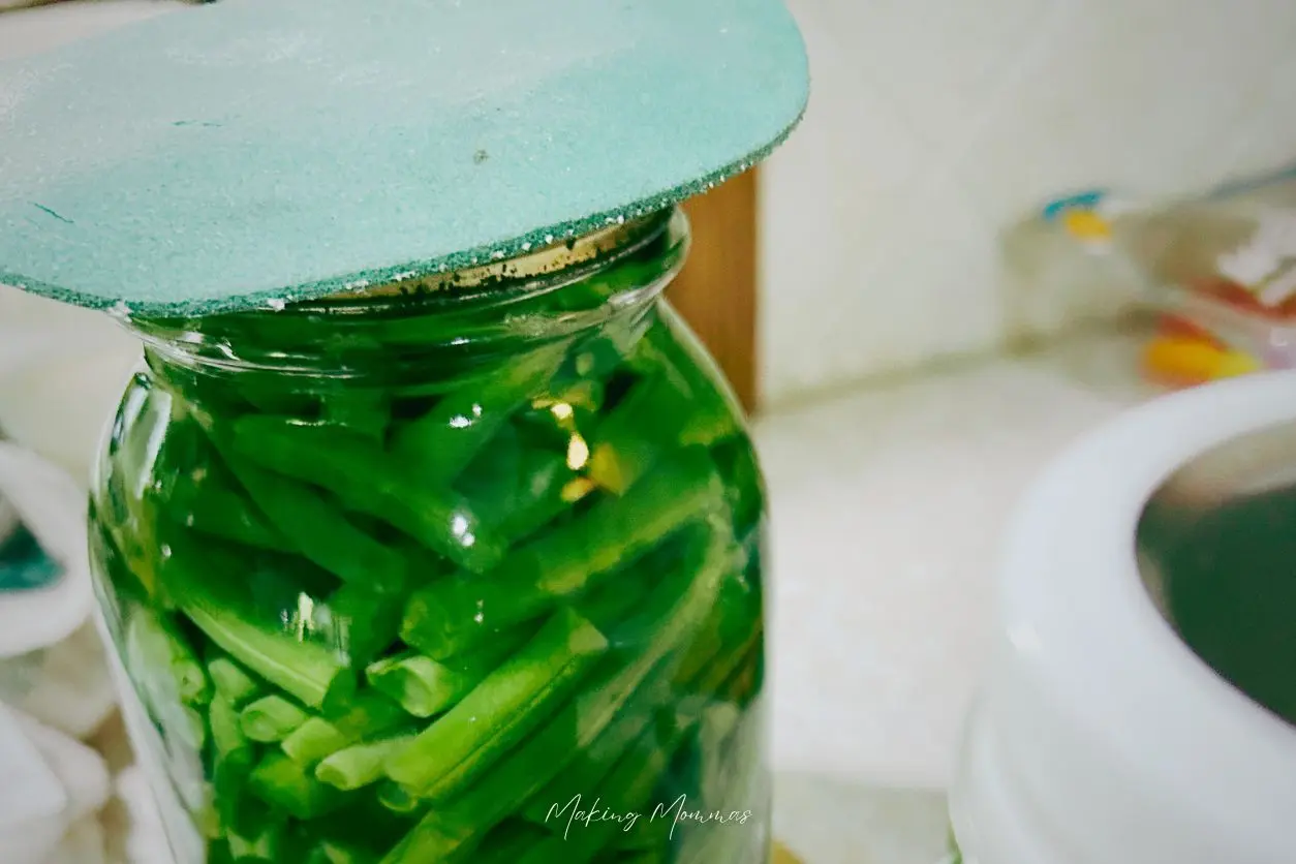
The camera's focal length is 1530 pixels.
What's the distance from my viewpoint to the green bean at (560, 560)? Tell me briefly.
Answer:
The green bean at (560, 560) lies at roughly 20.3 centimeters from the camera.
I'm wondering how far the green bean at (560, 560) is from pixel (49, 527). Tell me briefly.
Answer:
The estimated distance from the green bean at (560, 560) to pixel (49, 527) is 9.2 centimeters.
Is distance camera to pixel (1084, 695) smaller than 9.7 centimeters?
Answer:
nope
